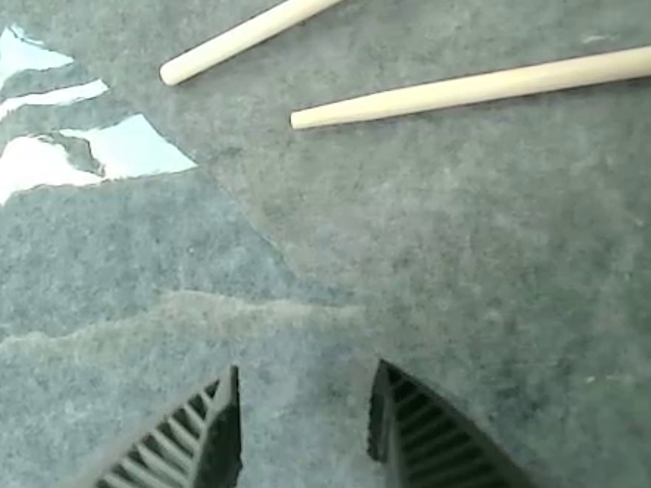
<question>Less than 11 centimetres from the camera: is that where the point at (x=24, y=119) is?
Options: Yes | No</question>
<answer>No</answer>
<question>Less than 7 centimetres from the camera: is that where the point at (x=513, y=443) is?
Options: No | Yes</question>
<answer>No</answer>
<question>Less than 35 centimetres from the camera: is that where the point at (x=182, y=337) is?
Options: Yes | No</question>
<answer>Yes</answer>
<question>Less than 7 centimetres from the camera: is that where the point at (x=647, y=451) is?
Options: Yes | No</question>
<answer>No</answer>
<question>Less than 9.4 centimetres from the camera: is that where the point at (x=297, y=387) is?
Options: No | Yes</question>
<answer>No</answer>
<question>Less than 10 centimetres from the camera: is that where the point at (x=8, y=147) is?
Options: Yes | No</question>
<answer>No</answer>
